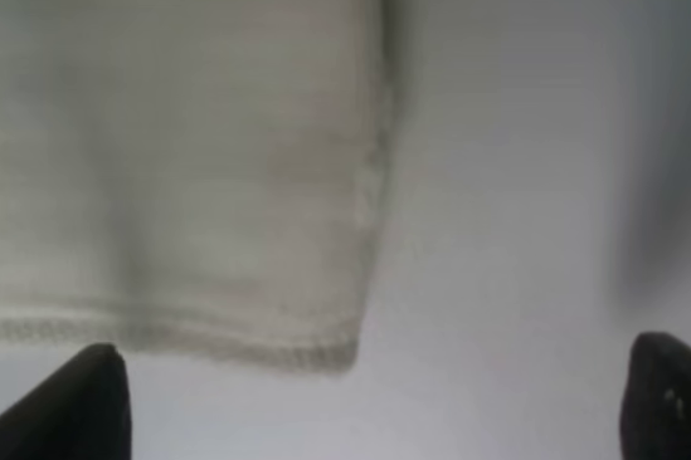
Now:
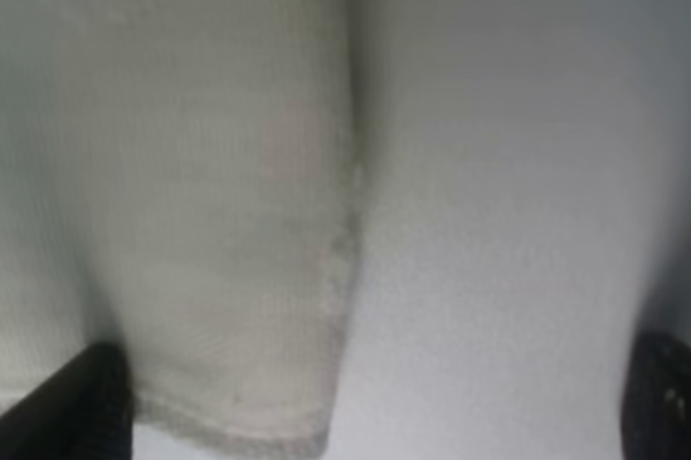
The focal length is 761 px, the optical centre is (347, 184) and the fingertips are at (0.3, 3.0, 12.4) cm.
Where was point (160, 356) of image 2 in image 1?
[199, 274]
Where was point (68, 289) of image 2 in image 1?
[109, 205]
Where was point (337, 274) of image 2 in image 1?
[370, 187]
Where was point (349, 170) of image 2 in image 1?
[380, 89]
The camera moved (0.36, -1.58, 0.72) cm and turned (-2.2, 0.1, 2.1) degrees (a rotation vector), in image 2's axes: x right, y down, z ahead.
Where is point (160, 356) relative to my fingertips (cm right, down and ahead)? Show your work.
In image 1: (199, 274)
Lens distortion: small
Corrected for the turn = (199, 274) rotated by (2.2, -0.1, -2.1) degrees = (201, 250)
Shift in y = 250 - 356 = -106 px
Pixels from centre = 250 - 184 = 66 px
Depth = (focal length * move down - pixels from centre * move ahead) / shift = (761 * (-1.58) - 66 * 0.72) / (-106) = (-1202.38 - 47.52) / (-106) = -1249.9 / (-106) = 11.8 cm
Right of the camera = (x - centre x) * depth / focal length = (160 - 347) * 11.8 / 761 = -2.9 cm
Down from the camera = (y - centre y) * depth / focal length = (356 - 184) * 11.8 / 761 = 2.7 cm
Offset = (right, down, depth) - fingertips = (-2.9, 2.7, 11.8) - (0.3, 3.0, 12.4) = (-3.2, -0.3, -0.6) cm
Between the fingers? maybe
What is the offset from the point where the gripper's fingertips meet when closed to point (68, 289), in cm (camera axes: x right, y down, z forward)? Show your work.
In image 1: (109, 205)
Lens distortion: small
Corrected for the turn = (109, 205) rotated by (2.2, -0.1, -2.1) degrees = (108, 185)
Shift in y = 185 - 289 = -104 px
Pixels from centre = 185 - 184 = 1 px
Depth = (focal length * move down - pixels from centre * move ahead) / shift = (761 * (-1.58) - 1 * 0.72) / (-104) = (-1202.38 - 0.72) / (-104) = -1203.1 / (-104) = 11.6 cm
Right of the camera = (x - centre x) * depth / focal length = (68 - 347) * 11.6 / 761 = -4.3 cm
Down from the camera = (y - centre y) * depth / focal length = (289 - 184) * 11.6 / 761 = 1.6 cm
Offset = (right, down, depth) - fingertips = (-4.3, 1.6, 11.6) - (0.3, 3.0, 12.4) = (-4.6, -1.4, -0.8) cm
Between the fingers? maybe
